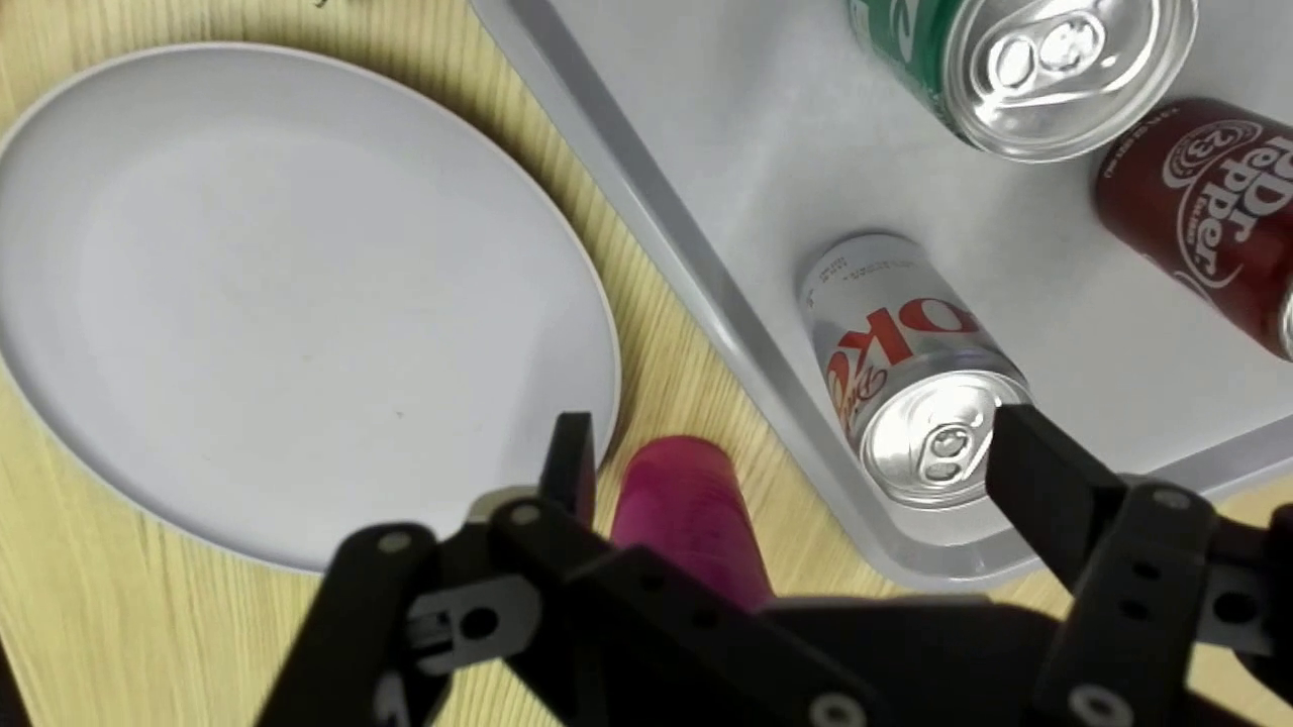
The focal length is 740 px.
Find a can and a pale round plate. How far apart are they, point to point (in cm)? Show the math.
Can: at (922, 377), depth ~ 22.3 cm
Pale round plate: at (307, 326), depth ~ 32.4 cm
Difference across the image ~ 23.3 cm
Depth difference = 32.4 - 22.3 = 10.1 cm
Straight-line distance = sqrt(difference across the image**2 + depth difference**2) = sqrt(23.3**2 + 10.1**2) = 25.4 cm
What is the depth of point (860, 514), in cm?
36.5
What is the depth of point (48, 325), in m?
0.318
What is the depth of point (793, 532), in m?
0.388
